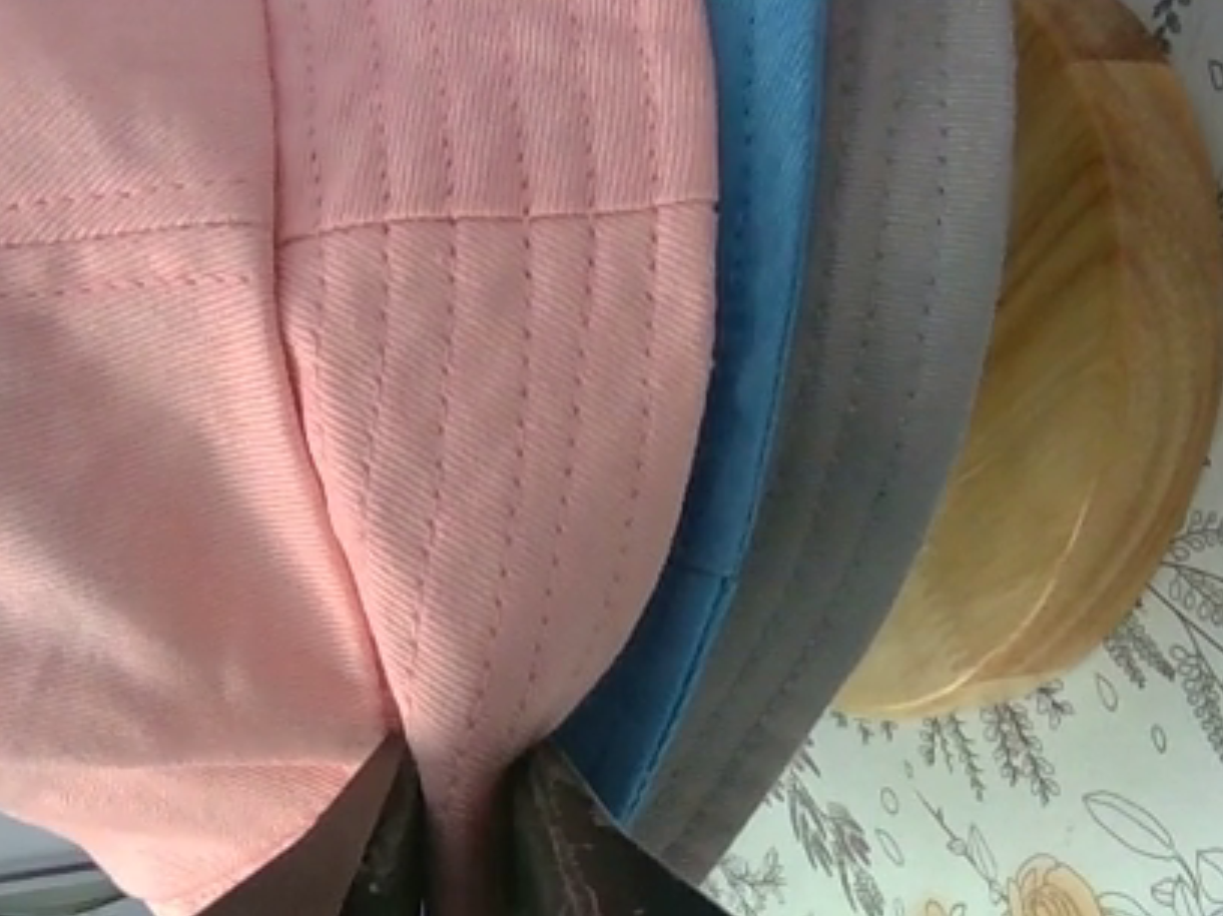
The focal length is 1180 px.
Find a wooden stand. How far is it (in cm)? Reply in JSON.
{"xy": [1083, 458], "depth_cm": 18.8}
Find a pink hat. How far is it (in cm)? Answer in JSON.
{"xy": [115, 322], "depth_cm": 11.9}
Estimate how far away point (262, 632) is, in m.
0.127
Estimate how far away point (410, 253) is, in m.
0.109
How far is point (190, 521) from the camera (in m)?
0.123
